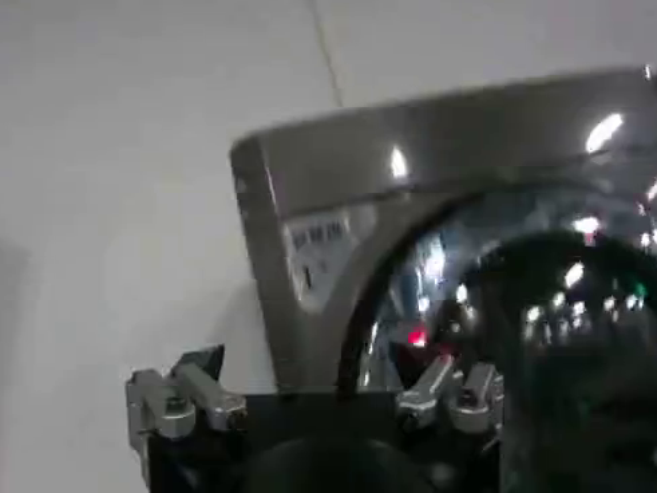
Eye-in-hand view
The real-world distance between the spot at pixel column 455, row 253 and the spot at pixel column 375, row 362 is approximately 6 inches.
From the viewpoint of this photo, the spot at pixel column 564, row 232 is 23 inches away.
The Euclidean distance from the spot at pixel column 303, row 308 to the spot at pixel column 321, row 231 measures 4 inches.
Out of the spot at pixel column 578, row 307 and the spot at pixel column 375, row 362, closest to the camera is the spot at pixel column 375, row 362.
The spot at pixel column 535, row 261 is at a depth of 23 inches.
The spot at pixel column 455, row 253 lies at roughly 21 inches from the camera.
